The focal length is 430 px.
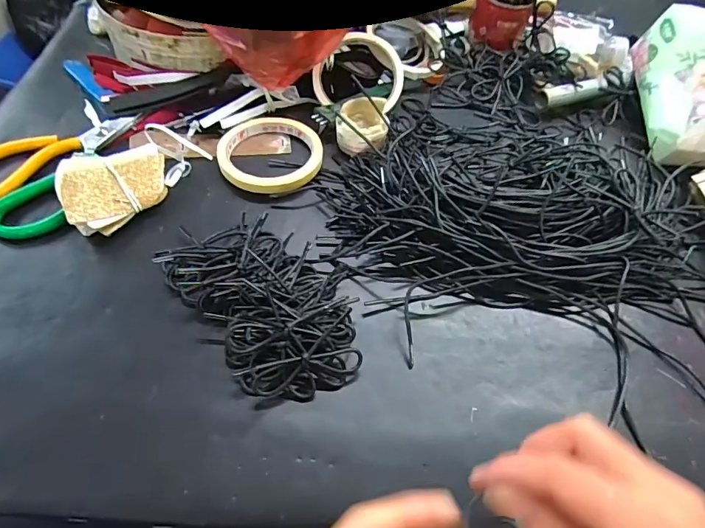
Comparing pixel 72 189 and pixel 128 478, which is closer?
pixel 128 478

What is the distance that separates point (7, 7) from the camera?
4.330 feet

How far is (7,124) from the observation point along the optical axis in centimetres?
41.1

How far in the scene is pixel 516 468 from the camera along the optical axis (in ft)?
0.631

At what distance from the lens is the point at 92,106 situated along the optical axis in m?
0.420

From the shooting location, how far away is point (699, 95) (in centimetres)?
41.8

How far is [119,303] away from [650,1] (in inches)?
27.70

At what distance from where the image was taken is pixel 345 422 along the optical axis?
0.280 meters

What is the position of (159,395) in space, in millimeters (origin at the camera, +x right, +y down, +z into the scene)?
(-126, 86, 282)

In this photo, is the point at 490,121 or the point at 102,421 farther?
the point at 490,121

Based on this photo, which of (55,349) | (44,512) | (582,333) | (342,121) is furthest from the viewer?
(342,121)

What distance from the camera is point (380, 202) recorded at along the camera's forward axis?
1.173 ft

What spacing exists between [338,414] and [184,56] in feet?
1.193

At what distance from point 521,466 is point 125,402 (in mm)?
237

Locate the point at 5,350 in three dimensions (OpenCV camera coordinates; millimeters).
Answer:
(-233, 58, 289)

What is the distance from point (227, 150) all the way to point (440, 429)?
0.963 feet

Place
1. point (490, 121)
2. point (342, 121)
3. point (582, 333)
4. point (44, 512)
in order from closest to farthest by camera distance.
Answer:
point (44, 512), point (582, 333), point (342, 121), point (490, 121)

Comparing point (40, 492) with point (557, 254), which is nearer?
point (40, 492)

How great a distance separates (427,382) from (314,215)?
171mm

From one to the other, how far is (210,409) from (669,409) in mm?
313

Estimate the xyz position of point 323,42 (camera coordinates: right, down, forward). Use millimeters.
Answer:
(-28, -215, 419)

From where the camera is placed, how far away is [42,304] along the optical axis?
12.24 inches

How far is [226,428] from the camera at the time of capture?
27.3 centimetres
